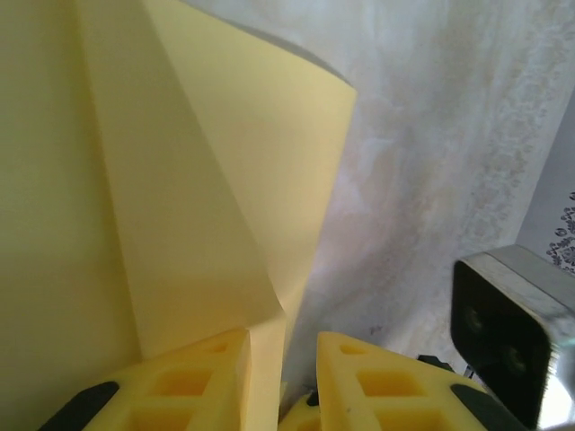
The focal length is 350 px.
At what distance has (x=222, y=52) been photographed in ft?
0.225

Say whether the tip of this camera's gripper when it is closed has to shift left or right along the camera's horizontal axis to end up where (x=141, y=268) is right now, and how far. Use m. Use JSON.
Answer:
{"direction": "left", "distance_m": 0.029}

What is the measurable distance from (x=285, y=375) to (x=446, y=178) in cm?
13.6

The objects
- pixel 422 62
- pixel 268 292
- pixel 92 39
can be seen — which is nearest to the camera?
pixel 92 39

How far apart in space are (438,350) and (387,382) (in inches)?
12.27

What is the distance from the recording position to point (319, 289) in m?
0.129

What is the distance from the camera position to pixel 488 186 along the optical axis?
0.277m

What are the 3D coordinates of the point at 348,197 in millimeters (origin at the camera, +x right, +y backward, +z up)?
(23, -124, 7)

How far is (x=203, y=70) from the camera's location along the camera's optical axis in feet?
0.219

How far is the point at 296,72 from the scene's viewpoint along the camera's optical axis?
3.32 inches

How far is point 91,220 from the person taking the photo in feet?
0.202

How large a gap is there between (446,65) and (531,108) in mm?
219

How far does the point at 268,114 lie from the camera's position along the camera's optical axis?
8.2 cm

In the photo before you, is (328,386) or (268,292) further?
(268,292)

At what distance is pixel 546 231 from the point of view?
0.569 meters

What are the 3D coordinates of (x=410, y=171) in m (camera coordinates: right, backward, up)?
(0.057, -0.156, 0.021)

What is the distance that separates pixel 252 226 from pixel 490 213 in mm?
298

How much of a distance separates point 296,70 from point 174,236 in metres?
0.048

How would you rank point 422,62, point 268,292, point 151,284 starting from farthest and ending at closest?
1. point 422,62
2. point 268,292
3. point 151,284

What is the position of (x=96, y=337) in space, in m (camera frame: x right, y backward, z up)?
(-0.036, -0.067, -0.023)

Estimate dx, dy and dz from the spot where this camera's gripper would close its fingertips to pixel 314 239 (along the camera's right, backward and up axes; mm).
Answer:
(9, -19, 28)

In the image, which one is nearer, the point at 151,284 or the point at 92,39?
the point at 92,39

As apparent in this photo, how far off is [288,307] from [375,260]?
6.1 centimetres

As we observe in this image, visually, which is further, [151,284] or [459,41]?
[459,41]

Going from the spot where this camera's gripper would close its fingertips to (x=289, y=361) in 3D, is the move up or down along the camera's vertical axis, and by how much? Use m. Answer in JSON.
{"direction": "down", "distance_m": 0.018}

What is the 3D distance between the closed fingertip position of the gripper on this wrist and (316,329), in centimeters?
4.8

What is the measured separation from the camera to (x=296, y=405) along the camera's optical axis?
0.132 m
